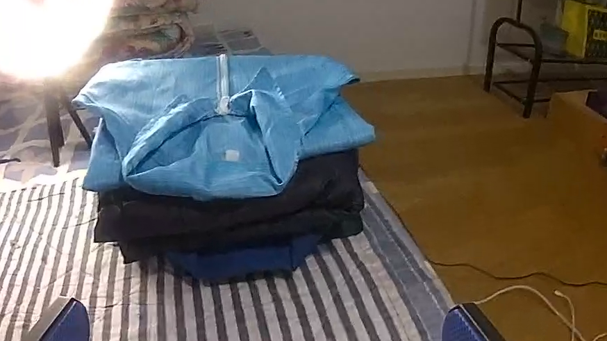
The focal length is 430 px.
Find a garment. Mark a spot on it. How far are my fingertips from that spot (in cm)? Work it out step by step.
Where the fingertips would meet: at (265, 293), depth ≈ 12.9 cm
Garment: at (198, 127), depth ≈ 48.3 cm
Ahead = object depth - fingertip depth = 48.3 - 12.9 = 35.4 cm
Right of the fingertips ≈ -7.2 cm
Down from the fingertips ≈ -9.0 cm
Distance = √(ahead² + right² + down²) = √(35.4² + (-7.2)² + (-9.0)²) = 37.2 cm
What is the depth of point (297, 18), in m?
1.78
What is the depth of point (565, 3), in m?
1.80
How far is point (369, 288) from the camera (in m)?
0.50
